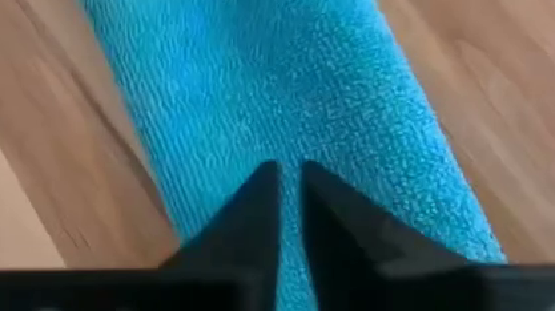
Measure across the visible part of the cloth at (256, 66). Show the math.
Physical span ≈ 9.0 cm
Opposite edges: (136, 127), (376, 6)
Span in the image = √((376 − 136)² + (127 − 6)²) = 269 px
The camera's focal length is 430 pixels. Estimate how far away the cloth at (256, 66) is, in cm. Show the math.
Distance from the camera = focal length × physical span ÷ span in the image = 430 × 9.0 ÷ 269 = 14.4 cm
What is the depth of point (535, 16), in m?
0.131
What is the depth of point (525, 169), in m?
0.127
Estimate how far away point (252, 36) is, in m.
0.145
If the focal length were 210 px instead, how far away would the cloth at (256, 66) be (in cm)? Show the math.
Distance from the camera = focal length × physical span ÷ span in the image = 210 × 9.0 ÷ 269 = 7.0 cm
